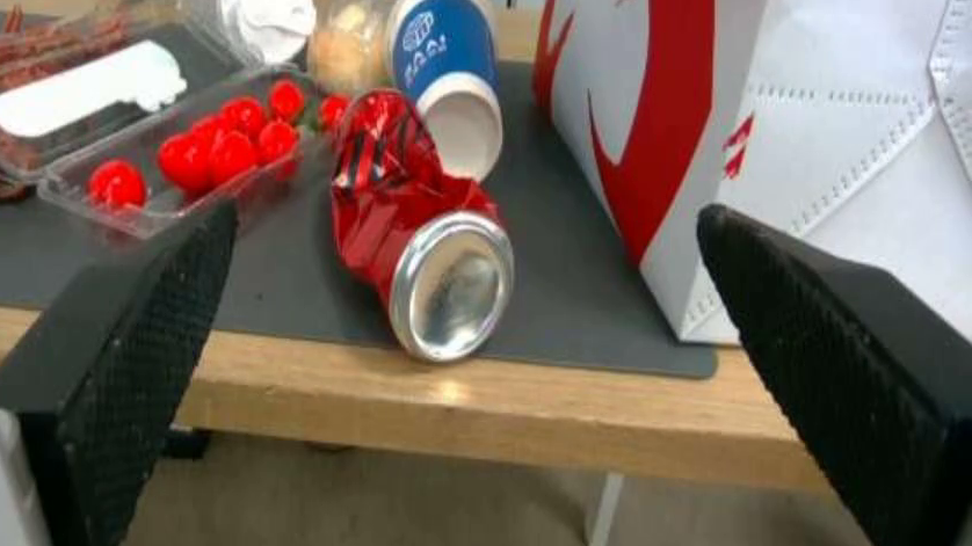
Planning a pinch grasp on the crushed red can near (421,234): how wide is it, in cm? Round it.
Looks like 7 cm.
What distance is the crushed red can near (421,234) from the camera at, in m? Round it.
Looks like 0.23 m.
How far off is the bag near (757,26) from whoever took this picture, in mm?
Depth: 217 mm.
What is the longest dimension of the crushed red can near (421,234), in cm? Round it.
13 cm end to end.
